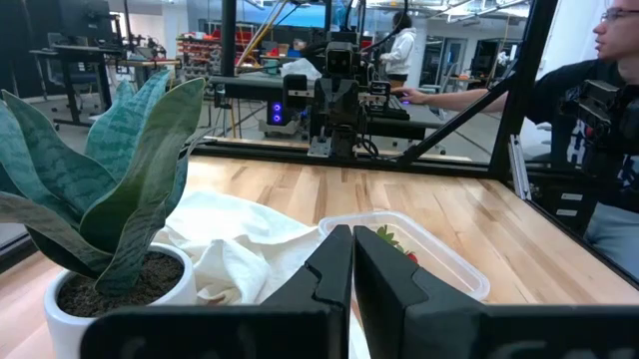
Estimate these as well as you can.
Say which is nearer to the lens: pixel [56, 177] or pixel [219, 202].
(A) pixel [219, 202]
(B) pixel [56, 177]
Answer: B
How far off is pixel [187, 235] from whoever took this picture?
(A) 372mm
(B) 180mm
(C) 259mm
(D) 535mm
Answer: A
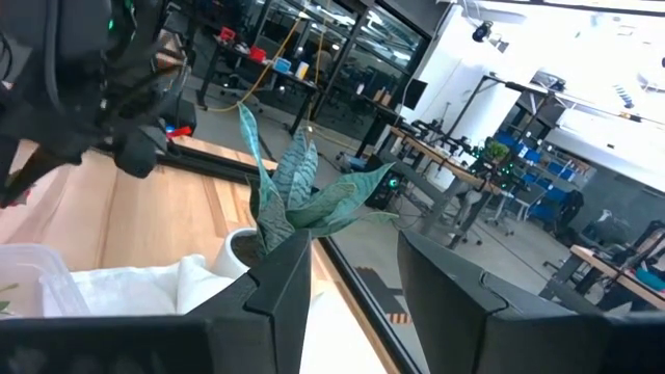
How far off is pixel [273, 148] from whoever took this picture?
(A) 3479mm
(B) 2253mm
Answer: A
